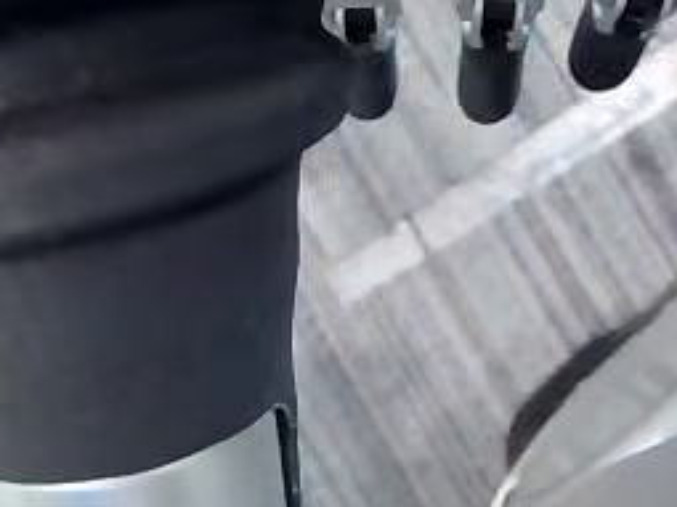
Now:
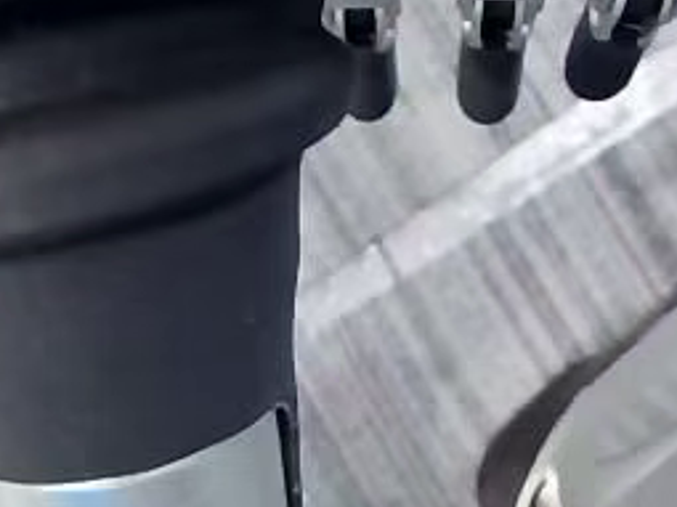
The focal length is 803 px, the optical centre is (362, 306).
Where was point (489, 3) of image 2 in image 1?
on the gripper
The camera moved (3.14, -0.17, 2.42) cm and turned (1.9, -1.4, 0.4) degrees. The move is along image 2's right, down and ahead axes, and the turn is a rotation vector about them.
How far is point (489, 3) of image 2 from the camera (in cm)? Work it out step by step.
Match in image 1: it moves with the camera, so can't triangulate
Depth ≈ 13.7 cm
